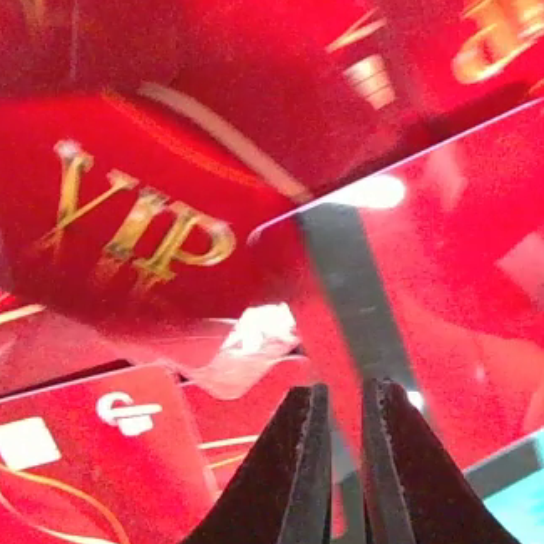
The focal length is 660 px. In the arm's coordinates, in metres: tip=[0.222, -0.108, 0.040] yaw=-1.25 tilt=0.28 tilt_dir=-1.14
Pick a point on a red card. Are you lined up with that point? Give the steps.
Red card: pixel (74, 477)
Going straight down, the gripper lands at: (307, 322)
Offset right in the image: about -0.045 m
Offset up in the image: about -0.026 m
Image right, in the arm's axes = (cos(yaw), sin(yaw)) = (cos(-1.25), sin(-1.25)) = (0.315, -0.949)
Image up, in the arm's axes = (-sin(yaw), cos(yaw)) = (0.949, 0.315)
Move = offset right * image right + offset up * image up = -0.045 * (0.315, -0.949) + (-0.026) * (0.949, 0.315) = (-0.039, 0.035) m
Goal = tip + move = (0.222, -0.108) + (-0.039, 0.035) = (0.183, -0.073) m
Length of the move = sqrt((-0.039)^2 + 0.035^2) = 0.052 m
Lined up (within 0.02 m)? 0.052 >= 0.02, so no
